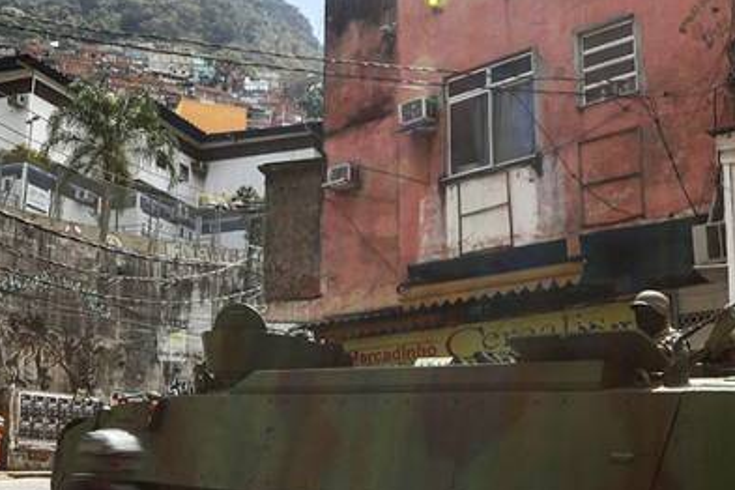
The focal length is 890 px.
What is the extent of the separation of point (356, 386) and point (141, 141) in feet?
140

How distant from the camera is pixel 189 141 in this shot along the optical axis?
51.7 metres

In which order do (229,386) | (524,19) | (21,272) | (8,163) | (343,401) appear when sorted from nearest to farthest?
(343,401), (229,386), (524,19), (21,272), (8,163)

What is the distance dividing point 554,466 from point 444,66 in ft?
37.1

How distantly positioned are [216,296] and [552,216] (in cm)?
2500

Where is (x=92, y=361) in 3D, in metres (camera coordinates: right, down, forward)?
(-9.89, 4.26, 31.79)

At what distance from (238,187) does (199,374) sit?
4410 cm

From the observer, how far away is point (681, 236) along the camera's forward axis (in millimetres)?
11905

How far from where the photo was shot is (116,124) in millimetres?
38952

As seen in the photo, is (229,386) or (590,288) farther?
(590,288)

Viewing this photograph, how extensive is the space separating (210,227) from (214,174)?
7.53 metres

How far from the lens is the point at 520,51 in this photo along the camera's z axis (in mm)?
14562

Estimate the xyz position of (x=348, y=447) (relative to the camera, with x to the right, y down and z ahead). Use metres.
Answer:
(-0.13, 1.45, 6.22)

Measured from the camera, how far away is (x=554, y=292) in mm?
12725

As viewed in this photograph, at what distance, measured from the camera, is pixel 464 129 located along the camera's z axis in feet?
49.5

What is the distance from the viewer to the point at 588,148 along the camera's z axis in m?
13.2

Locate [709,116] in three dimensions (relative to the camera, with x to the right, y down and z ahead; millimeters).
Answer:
(4600, -1689, 12131)

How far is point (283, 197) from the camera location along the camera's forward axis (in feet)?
61.2

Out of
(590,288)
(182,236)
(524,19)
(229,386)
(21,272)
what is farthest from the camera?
(182,236)

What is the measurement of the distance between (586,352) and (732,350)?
81.8 inches

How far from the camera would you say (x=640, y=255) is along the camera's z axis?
40.1 ft

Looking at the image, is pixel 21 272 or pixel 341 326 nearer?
pixel 341 326
